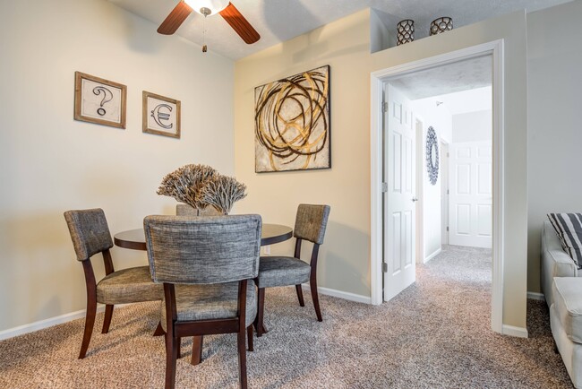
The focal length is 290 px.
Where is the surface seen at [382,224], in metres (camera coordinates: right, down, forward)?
(0.82, 0.27, 2.56)

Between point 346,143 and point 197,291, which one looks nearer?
point 197,291

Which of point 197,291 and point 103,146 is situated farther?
point 103,146

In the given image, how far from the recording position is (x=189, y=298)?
1.38 meters

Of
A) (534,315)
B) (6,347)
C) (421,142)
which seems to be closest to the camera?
(6,347)

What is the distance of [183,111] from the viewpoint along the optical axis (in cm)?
296

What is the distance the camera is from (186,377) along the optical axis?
1497 millimetres

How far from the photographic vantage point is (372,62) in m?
2.48

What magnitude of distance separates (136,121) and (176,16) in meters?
1.08

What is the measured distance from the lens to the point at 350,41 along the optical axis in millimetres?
2582

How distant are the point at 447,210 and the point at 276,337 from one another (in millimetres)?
4693

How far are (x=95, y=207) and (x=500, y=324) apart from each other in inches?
123

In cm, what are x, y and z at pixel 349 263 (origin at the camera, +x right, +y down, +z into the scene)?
(54, 64, 264)

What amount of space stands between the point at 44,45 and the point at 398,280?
3456mm

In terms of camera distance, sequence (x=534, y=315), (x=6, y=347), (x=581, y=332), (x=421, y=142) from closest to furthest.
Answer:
(x=581, y=332), (x=6, y=347), (x=534, y=315), (x=421, y=142)

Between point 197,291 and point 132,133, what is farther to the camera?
point 132,133

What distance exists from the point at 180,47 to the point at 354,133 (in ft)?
6.47

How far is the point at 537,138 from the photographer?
99.8 inches

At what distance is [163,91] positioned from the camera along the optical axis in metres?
2.79

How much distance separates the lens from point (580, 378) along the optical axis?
1.31 meters

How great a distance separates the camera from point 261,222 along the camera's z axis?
1260 mm

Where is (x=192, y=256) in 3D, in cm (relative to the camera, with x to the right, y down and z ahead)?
(-40, 25, 117)

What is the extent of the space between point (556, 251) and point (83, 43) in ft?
12.8
